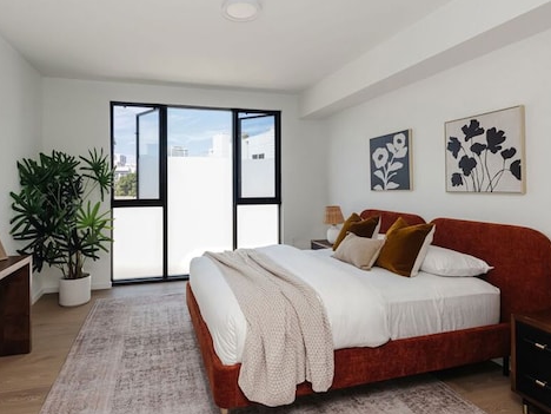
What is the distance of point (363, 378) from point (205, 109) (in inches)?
153

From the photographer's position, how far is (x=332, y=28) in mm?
2931

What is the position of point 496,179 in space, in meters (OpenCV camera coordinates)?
(1.71, -0.23, 2.78)

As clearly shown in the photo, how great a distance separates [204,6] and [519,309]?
3225 millimetres

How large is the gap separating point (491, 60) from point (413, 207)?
1.48 m

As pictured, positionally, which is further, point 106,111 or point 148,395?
point 106,111

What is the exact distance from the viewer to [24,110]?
128 inches

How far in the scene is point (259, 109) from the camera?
16.1 ft

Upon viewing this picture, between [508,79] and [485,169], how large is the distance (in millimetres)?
691

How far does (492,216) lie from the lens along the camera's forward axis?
9.38ft

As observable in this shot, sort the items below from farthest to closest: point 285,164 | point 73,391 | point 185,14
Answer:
point 285,164
point 185,14
point 73,391

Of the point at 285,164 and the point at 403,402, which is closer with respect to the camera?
the point at 403,402

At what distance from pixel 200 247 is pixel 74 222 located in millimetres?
1818

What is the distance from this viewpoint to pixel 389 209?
3949 mm

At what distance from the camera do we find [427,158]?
3.41 meters

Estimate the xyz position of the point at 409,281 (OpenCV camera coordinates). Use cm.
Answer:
(95, 53, 254)

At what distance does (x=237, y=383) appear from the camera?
6.01 ft

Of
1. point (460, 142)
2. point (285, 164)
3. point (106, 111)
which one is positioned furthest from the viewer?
point (285, 164)

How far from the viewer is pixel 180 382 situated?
7.46 feet

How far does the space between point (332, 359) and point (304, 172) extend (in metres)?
3.48

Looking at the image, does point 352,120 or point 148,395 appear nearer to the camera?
point 148,395

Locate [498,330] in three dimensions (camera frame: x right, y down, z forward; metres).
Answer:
(1.53, 0.85, 2.54)

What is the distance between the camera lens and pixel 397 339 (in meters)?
2.27
